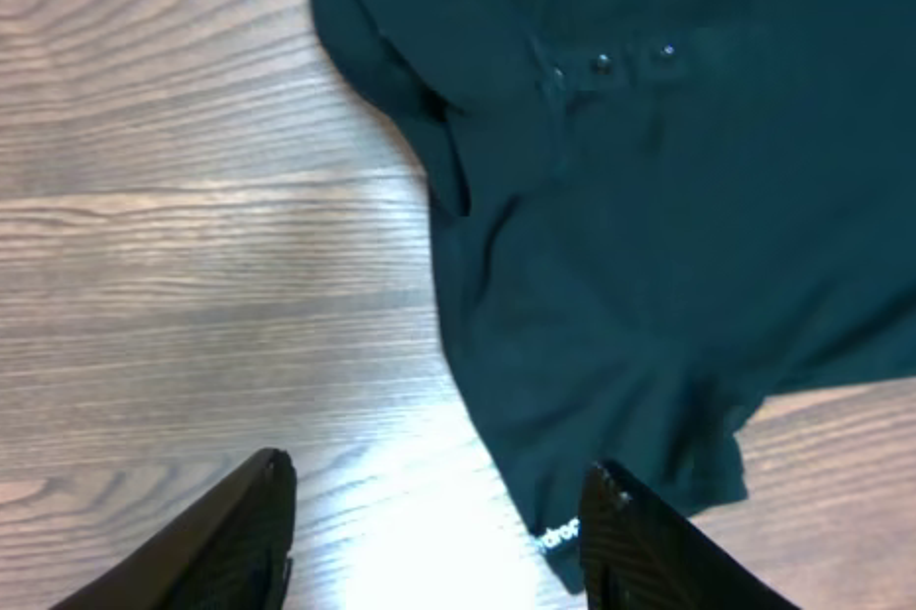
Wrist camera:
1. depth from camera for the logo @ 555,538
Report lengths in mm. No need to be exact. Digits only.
387
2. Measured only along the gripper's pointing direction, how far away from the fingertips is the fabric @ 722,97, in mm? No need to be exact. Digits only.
314
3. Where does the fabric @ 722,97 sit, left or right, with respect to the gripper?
right
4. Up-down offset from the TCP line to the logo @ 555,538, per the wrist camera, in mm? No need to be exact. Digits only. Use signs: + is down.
251
